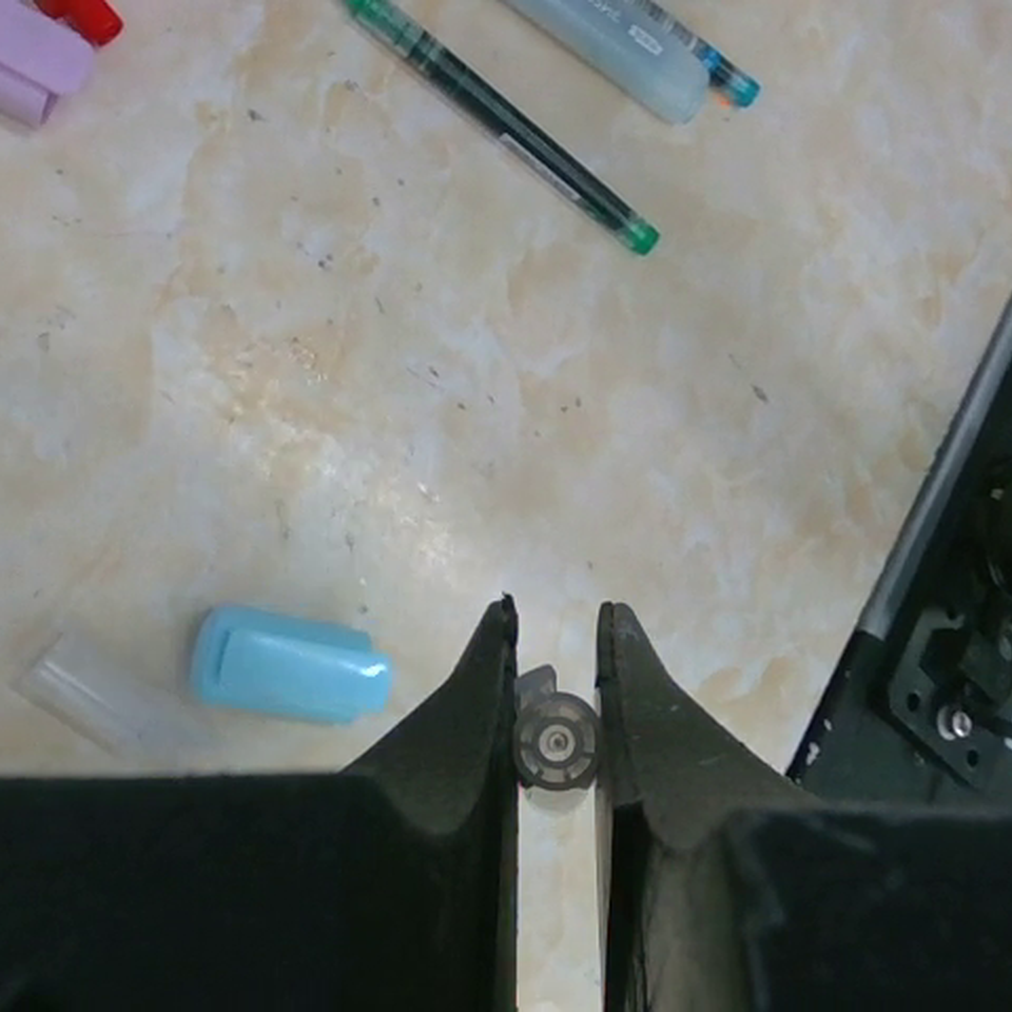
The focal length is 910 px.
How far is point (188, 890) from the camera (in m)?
0.03
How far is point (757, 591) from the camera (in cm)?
31.5
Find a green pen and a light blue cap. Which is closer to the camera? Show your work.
Green pen: pixel (462, 74), depth ≈ 26.1 cm
Light blue cap: pixel (281, 665), depth ≈ 21.4 cm
Compare the depths: 21.4 < 26.1
Answer: light blue cap
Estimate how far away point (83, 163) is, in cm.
21.6
